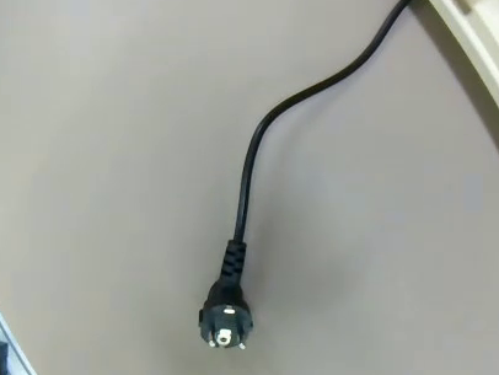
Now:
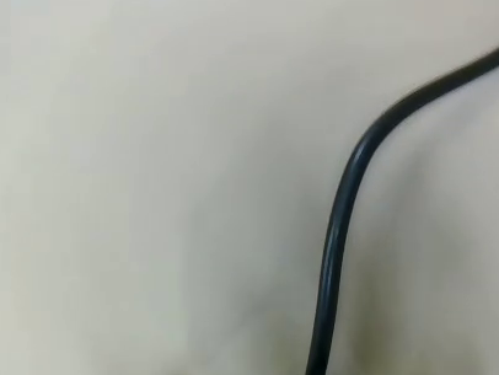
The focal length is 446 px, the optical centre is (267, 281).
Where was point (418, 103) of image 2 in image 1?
[295, 101]
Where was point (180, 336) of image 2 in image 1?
[166, 224]
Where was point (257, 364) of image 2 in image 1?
[209, 237]
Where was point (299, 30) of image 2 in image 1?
[235, 61]
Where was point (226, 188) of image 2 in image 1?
[194, 144]
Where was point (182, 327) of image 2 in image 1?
[168, 219]
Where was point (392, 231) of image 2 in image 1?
[280, 165]
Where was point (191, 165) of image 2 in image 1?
[175, 132]
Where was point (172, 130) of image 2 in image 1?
[165, 113]
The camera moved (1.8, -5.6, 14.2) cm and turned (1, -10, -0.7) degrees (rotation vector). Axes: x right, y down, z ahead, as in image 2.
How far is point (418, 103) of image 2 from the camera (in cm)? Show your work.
Match in image 1: (295, 101)
Lens distortion: too large to triangulate
Depth by eye ≈ 14.1 cm
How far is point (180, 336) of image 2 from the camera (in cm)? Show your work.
Match in image 1: (166, 224)
Lens distortion: small
Without the rotation = (166, 224) rotated by (-1, 10, 0.7) degrees = (246, 232)
Disparity in y = 232 - 336 = -104 px
Pixels from centre = 232 - 281 = -49 px
Depth = (focal length * move down - pixels from centre * move ahead) / disparity = (446 * (-5.6) - (-49) * 14.2) / (-104) = (-2497.6 - (-695.8)) / (-104) = -1801.8 / (-104) = 17.3 cm
